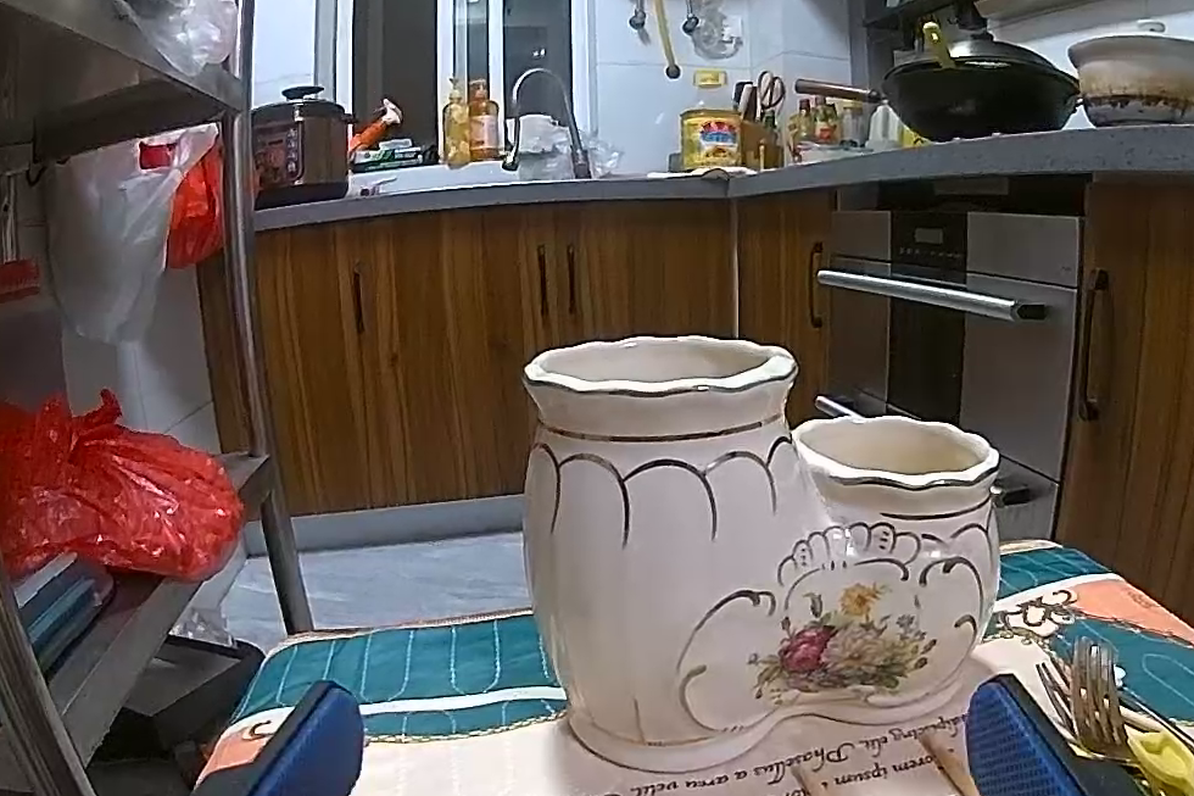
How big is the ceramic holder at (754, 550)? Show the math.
Real span ≈ 13.8 cm
Edge pixels: (760, 345), (763, 745)
Span in the image = √((763 - 760)² + (745 - 345)²) = 400 px
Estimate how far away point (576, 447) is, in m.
0.210
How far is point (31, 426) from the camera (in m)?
0.425
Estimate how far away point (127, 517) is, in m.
0.446
